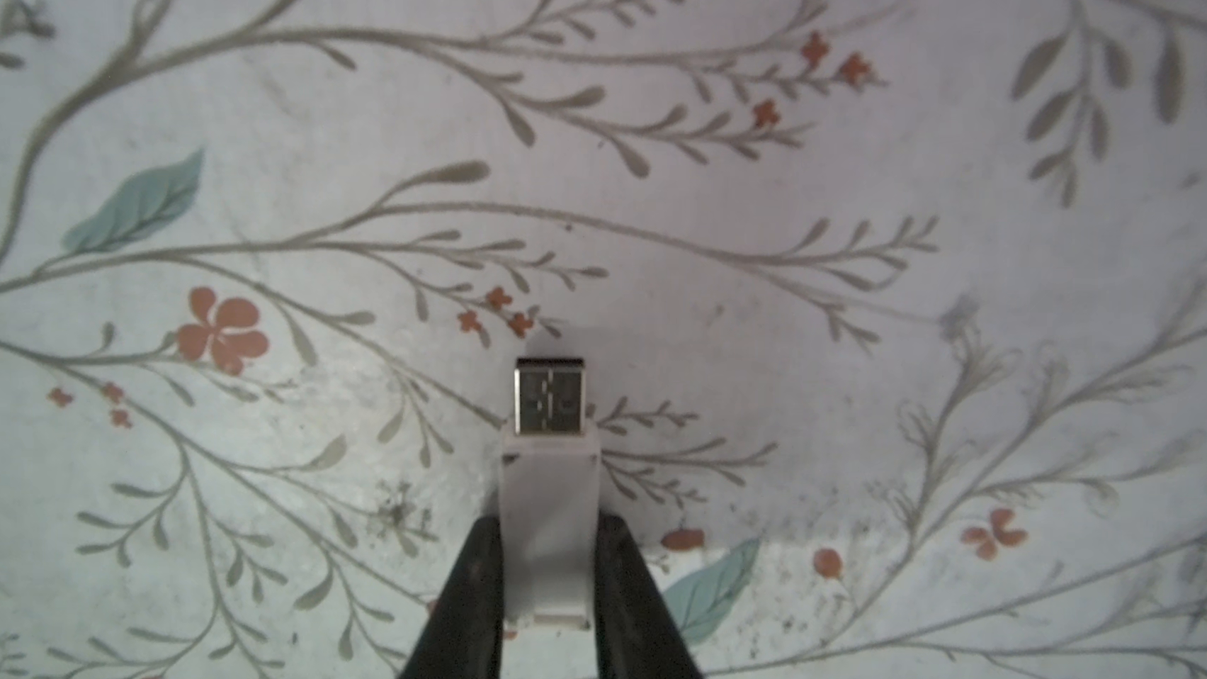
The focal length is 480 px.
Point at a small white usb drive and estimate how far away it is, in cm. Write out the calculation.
Position in the image: (551, 448)
Opposite edges: (547, 625), (550, 358)
Size in pixels = √((550 − 547)² + (625 − 358)²) = 267 px
Actual size ≈ 5.1 cm
Depth = focal length × actual size ÷ size in pixels = 480 × 5.1 ÷ 267 = 9.2 cm
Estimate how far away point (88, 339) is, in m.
0.084
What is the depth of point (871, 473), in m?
0.092
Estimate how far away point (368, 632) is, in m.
0.106
